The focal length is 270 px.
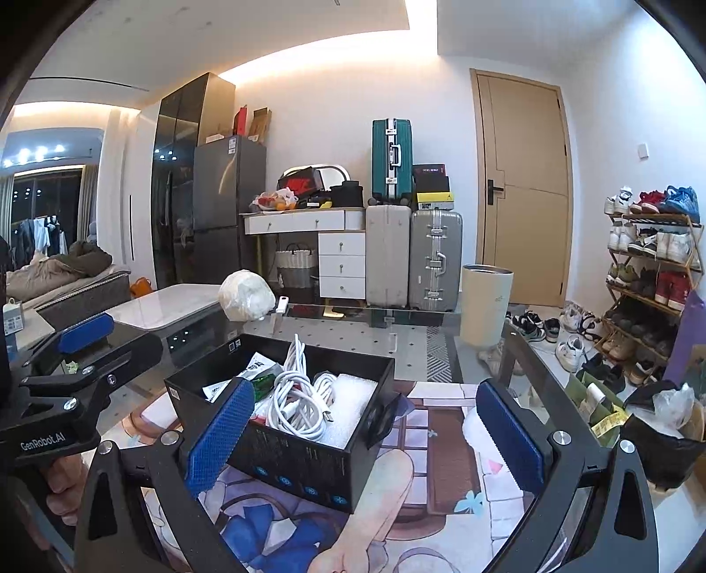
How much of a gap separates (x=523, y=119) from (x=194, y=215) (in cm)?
289.6

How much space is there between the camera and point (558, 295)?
198.2cm

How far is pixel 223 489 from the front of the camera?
0.153 metres

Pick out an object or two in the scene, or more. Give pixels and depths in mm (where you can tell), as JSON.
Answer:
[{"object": "white foam sheet", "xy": [353, 397], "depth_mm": 196}, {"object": "coiled white cable", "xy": [305, 397]}]

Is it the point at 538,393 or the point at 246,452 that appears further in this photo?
the point at 538,393

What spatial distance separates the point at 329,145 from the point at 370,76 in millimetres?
772

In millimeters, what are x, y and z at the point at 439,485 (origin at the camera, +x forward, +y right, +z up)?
(170, 56, -139)

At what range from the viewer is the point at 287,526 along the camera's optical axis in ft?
0.435

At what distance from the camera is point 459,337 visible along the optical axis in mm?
458

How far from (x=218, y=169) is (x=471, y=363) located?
2209mm

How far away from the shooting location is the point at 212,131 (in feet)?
6.062

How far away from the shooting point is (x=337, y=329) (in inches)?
19.78

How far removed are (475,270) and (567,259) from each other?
87.06 inches

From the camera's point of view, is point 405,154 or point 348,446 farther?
point 405,154

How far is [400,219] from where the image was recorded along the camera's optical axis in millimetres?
1653

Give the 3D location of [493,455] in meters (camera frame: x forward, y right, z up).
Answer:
(0.192, 0.112, -0.132)

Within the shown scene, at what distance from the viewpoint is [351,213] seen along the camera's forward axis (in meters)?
1.739

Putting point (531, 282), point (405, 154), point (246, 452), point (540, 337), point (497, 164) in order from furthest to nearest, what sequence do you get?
point (531, 282) → point (497, 164) → point (405, 154) → point (540, 337) → point (246, 452)
